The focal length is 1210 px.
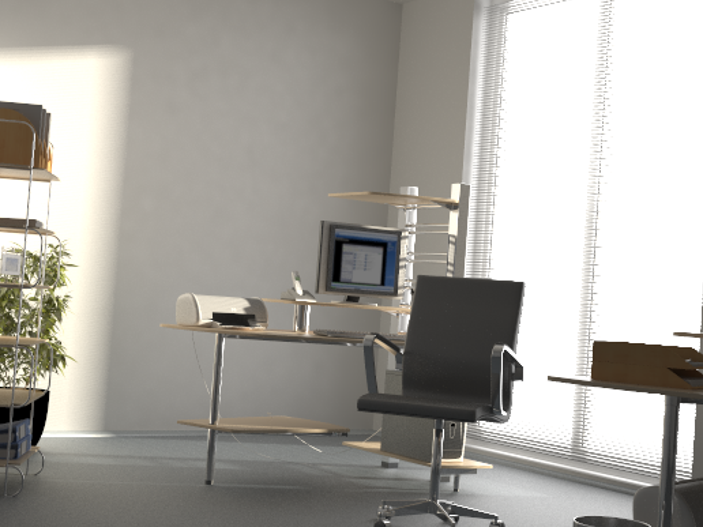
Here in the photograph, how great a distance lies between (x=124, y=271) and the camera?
288 inches

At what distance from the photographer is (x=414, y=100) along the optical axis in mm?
8195

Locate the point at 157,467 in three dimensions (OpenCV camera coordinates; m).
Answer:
(-0.98, 1.03, 6.13)

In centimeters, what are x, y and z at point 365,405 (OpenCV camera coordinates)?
(6, 56, 474)

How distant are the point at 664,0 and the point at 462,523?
311 centimetres

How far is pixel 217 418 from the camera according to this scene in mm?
5724

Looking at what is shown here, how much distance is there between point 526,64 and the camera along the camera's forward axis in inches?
291

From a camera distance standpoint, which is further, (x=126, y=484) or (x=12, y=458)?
(x=126, y=484)

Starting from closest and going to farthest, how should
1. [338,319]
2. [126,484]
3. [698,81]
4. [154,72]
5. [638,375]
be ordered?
1. [638,375]
2. [126,484]
3. [698,81]
4. [154,72]
5. [338,319]

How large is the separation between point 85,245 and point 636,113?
327 cm

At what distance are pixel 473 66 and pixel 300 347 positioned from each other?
2157 mm

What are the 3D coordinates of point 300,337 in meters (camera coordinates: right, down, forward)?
(-0.23, 0.34, 5.54)

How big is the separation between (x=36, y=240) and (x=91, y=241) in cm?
33

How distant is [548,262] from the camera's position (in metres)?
7.24

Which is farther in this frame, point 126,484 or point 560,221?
point 560,221

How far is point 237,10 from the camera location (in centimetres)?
769

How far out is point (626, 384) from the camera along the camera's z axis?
3443 mm

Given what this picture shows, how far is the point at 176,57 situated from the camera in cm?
747

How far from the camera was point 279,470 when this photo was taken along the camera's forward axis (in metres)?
6.32

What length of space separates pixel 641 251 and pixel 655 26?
122 cm

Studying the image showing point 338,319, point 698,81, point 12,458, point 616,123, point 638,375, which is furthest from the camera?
point 338,319

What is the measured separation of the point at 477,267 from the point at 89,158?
2503 mm

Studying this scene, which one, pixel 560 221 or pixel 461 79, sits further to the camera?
pixel 461 79
